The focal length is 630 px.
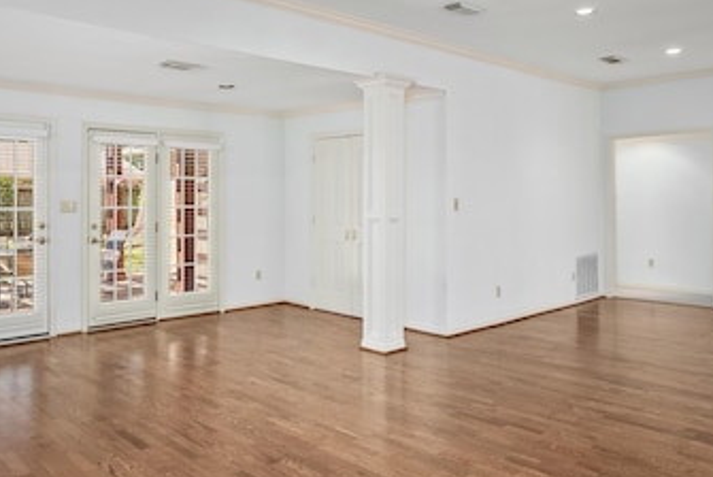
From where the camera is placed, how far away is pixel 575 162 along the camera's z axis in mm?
8033

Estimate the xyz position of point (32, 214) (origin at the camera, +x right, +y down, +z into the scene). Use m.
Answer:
(-3.22, -0.25, 5.97)

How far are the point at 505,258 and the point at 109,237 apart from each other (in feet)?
14.0

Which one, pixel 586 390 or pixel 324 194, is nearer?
pixel 586 390

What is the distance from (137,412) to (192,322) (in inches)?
117

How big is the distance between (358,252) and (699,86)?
4.54m

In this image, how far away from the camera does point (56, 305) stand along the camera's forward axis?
6.16 m

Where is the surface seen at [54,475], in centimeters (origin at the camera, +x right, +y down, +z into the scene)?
(-153, 118, 312)

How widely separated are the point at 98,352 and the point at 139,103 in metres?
2.74

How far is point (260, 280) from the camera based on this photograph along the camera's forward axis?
8.00 metres

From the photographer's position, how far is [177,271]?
7.20 metres

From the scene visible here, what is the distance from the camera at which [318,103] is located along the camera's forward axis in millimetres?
7351

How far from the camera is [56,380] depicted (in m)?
4.72

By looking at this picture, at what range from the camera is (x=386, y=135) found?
5.48 metres

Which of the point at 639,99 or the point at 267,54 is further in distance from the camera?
the point at 639,99

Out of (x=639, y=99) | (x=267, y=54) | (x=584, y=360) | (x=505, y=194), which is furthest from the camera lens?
(x=639, y=99)

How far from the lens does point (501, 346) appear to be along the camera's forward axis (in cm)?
593

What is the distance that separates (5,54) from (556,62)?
5.43m

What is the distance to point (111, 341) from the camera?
19.7 feet

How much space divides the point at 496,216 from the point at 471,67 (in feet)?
5.16

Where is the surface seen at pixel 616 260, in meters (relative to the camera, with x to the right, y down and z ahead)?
(3.38, 0.26, 8.67)

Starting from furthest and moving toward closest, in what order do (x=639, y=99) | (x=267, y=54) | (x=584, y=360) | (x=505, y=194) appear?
(x=639, y=99), (x=505, y=194), (x=584, y=360), (x=267, y=54)

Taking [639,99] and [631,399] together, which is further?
[639,99]
